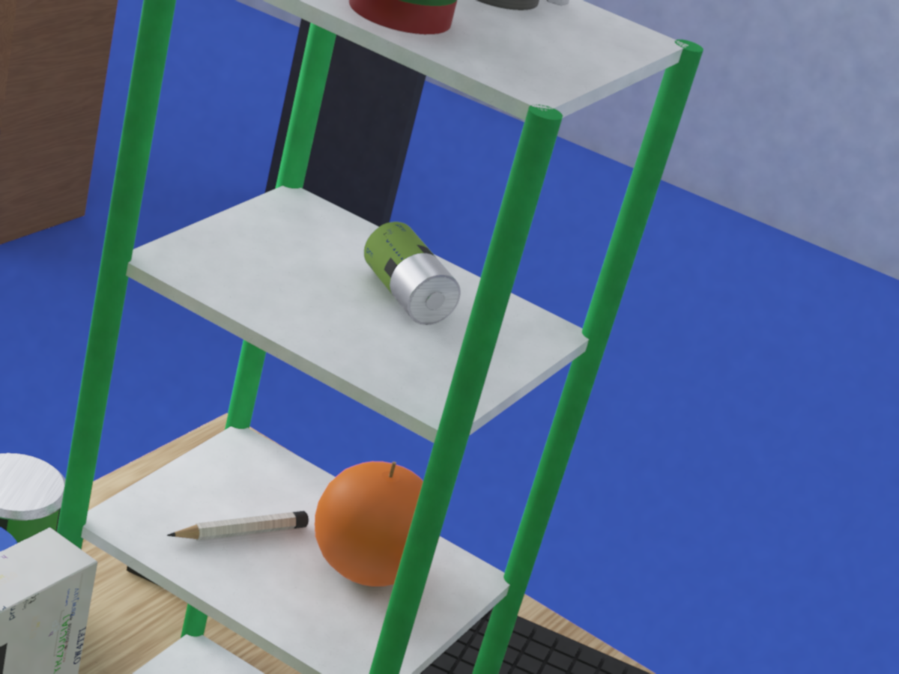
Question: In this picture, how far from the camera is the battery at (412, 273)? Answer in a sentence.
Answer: The battery at (412, 273) appears at a camera distance of 0.99 metres.

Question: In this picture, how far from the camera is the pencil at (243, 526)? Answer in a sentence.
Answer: The pencil at (243, 526) appears at a camera distance of 1.09 metres.

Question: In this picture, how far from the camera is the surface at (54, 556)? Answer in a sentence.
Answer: The surface at (54, 556) appears at a camera distance of 1.03 metres.

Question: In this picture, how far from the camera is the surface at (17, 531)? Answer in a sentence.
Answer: The surface at (17, 531) appears at a camera distance of 1.20 metres.

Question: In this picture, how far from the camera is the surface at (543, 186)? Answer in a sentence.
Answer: The surface at (543, 186) appears at a camera distance of 4.10 metres.

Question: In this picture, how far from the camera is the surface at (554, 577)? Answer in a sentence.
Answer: The surface at (554, 577) appears at a camera distance of 2.79 metres.

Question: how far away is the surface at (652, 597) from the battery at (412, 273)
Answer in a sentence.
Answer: The real-world distance between the battery at (412, 273) and the surface at (652, 597) is approximately 1.91 metres.

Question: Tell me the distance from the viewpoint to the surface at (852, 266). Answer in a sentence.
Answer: In this image, the depth of the surface at (852, 266) is roughly 4.13 metres.

